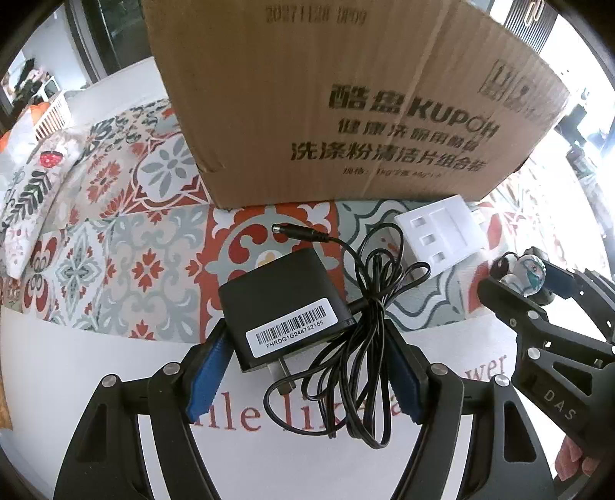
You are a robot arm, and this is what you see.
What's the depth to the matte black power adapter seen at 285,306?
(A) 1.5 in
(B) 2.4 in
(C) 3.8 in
(C)
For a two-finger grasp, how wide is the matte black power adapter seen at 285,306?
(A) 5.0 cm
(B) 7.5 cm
(A)
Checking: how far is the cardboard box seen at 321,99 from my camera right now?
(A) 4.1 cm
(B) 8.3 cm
(B)
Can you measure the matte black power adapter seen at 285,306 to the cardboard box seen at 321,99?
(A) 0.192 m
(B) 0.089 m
(B)
